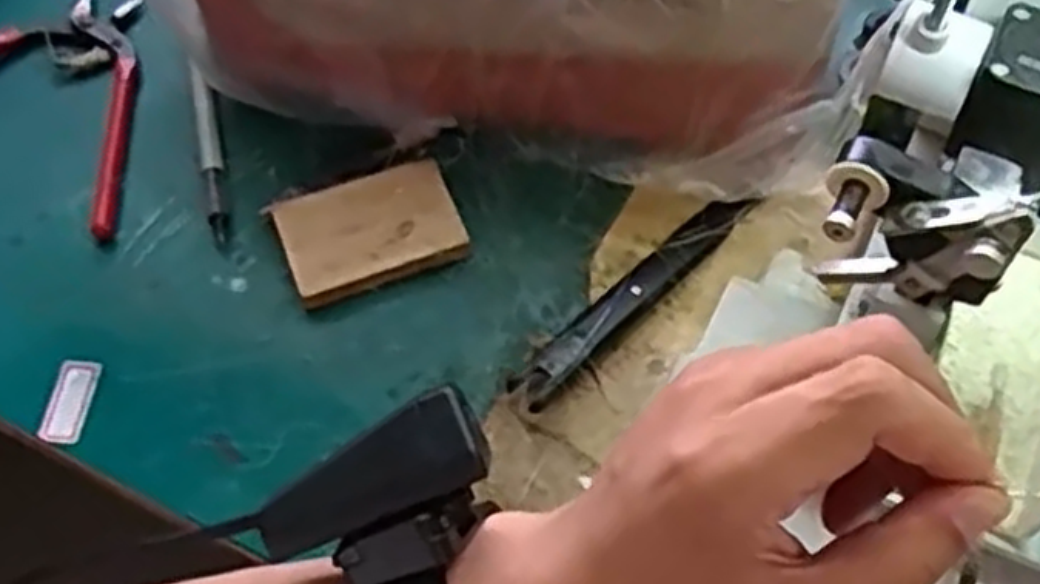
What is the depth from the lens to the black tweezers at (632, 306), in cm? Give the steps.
Edges: (525, 408), (751, 199)
Real size across the view ≈ 12.8 cm
Size in pixels = √((751 - 525)² + (408 - 199)²) = 308 px
Focal length ≈ 1090 px
Depth = focal length · real size / size in pixels = 1090 · 12.8 / 308 = 45.3 cm
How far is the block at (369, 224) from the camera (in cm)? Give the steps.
Edges: (286, 259), (453, 201)
Real size across the view ≈ 7.5 cm
Size in pixels = √((453 - 286)² + (259 - 201)²) = 177 px
Depth = focal length · real size / size in pixels = 1090 · 7.5 / 177 = 46.2 cm
